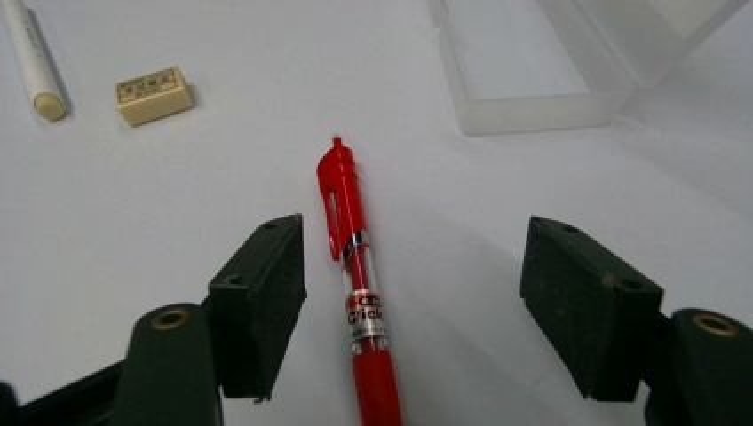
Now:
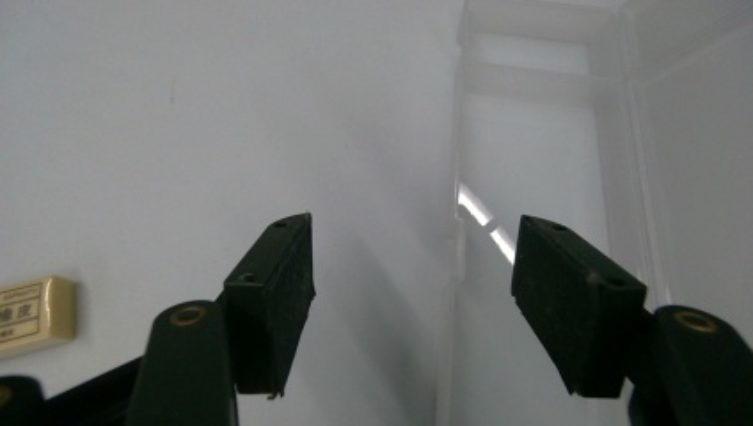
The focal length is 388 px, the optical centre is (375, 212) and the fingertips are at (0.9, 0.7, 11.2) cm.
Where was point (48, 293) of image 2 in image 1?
[177, 74]
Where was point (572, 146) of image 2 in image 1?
out of view
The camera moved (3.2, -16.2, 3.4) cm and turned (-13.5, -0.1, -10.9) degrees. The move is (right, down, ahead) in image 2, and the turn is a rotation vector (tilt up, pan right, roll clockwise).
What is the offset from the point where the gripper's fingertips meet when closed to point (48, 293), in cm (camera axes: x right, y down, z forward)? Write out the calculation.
Same point in image 1: (177, 74)
Lens distortion: small
Without the rotation = (177, 74) rotated by (13.5, 0.1, 10.9) degrees = (194, -82)
Parallax in y = -82 - 293 = -375 px
Pixels from centre = -82 - 212 = -294 px
Depth = (focal length * move down - pixels from centre * move ahead) / parallax = (388 * (-16.2) - (-294) * 3.4) / (-375) = (-6285.6 - (-999.6)) / (-375) = -5286 / (-375) = 14.1 cm
Right of the camera = (x - centre x) * depth / focal length = (48 - 375) * 14.1 / 388 = -11.9 cm
Down from the camera = (y - centre y) * depth / focal length = (293 - 212) * 14.1 / 388 = 2.9 cm
From the fingertips = (right, down, depth) - fingertips = (-11.9, 2.9, 14.1) - (0.9, 0.7, 11.2) = (-12.8, 2.2, 2.9) cm
Between the fingers? no
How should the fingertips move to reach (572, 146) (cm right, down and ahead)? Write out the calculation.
Same point in image 1: out of view, so can't triangulate
Depth by eye: about 17.6 cm
Right of the camera = (x - centre x) * depth / focal length = (572 - 375) * 17.6 / 388 = 8.9 cm
Down from the camera = (y - centre y) * depth / focal length = (146 - 212) * 17.6 / 388 = -3.0 cm
From the fingertips = (right, down, depth) - fingertips = (8.9, -3.0, 17.6) - (0.9, 0.7, 11.2) = (8.0, -3.7, 6.4) cm
Between the fingers? no
